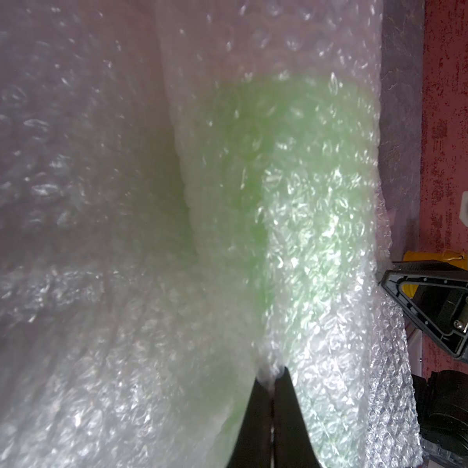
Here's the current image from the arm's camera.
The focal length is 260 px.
(1) Compute the distance from the fingertips to the wrap at (272, 371).
Solution: Roughly 1.4cm
